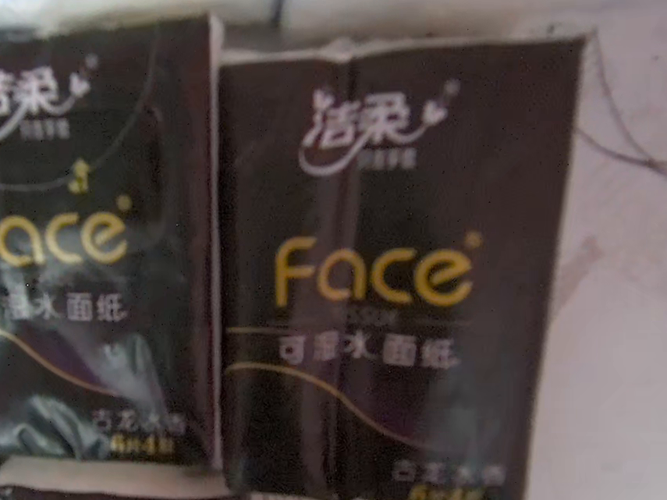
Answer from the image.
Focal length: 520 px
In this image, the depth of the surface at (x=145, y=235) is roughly 73 millimeters.
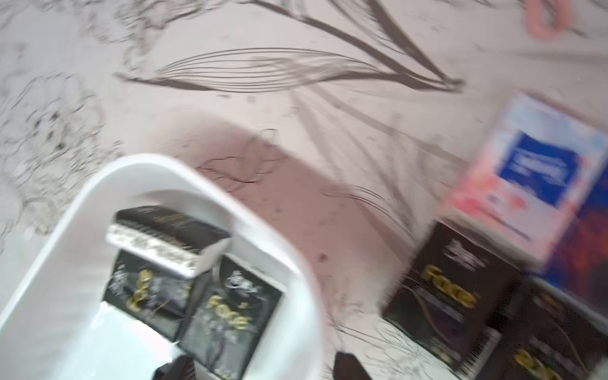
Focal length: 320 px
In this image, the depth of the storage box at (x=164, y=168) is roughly 181 millimeters.
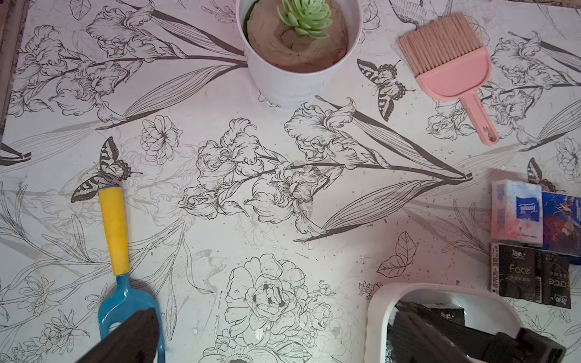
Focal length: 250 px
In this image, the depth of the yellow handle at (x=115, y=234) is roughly 297 millimeters.
